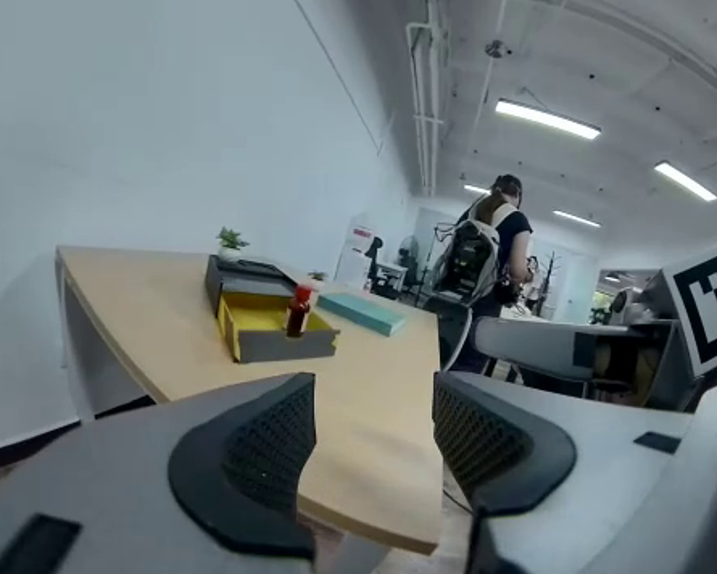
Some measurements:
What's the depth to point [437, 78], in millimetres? Roughly 1781mm.
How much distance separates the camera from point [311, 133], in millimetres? 1448mm or so.
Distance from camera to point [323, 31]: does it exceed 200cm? No.
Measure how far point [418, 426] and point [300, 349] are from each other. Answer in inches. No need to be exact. Looks like 9in.
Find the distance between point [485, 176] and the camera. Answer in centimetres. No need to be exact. Its depth is about 471cm.
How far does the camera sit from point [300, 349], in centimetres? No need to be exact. The depth is 43cm.
